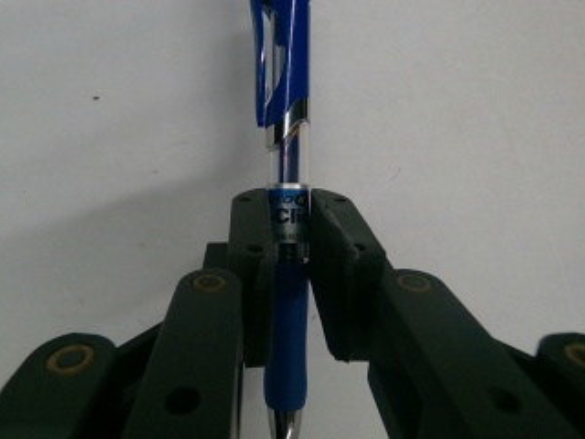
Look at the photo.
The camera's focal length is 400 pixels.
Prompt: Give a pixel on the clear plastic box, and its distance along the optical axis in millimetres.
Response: Clear plastic box not visible.

Prompt: Distance of point x=258, y=161 from the lens? Answer in millimetres.
Response: Roughly 130 mm.

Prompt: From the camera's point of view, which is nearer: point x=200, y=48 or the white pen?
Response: No white pen in this image.

Prompt: How far is point x=525, y=202 from me, looking through this camera? Answer in millimetres.
Response: Roughly 173 mm.

Prompt: is there a blue pen here
Response: Yes.

